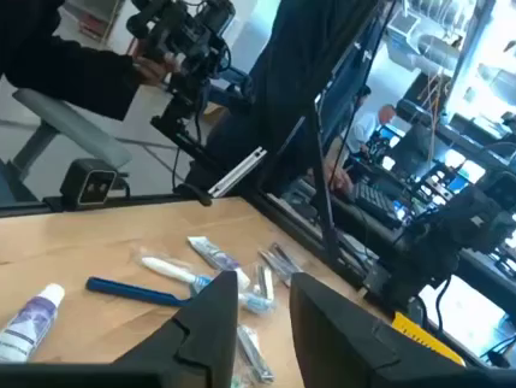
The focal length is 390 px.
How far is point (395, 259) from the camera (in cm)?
72.9
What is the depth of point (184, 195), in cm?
64.6
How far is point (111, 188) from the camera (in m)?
0.457
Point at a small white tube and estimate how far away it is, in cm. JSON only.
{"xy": [12, 347], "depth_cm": 23.2}
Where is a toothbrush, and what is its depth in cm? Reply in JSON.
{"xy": [159, 265], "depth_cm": 41.5}
